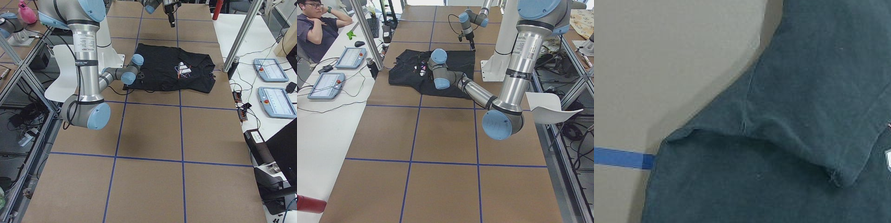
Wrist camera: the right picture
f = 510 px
how far away is point (697,4) from the camera in this shot
Use cm. Answer in JSON.
Answer:
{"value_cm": 37.6}
Estimate the distance that separates the shirt @ (887,78) and point (619,196). Use cm. Answer in JSON.
Answer:
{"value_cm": 24.3}
What's the depth to the shirt @ (887,78) in cm? Answer in JSON.
Answer:
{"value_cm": 43.8}
I'm trying to tell which is farther from the camera, point (619,196) or point (809,184). Answer in JSON.
Answer:
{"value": "point (809,184)"}
Next: point (833,91) or point (661,149), which is closer to the camera? Answer in JSON.
Answer:
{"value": "point (661,149)"}
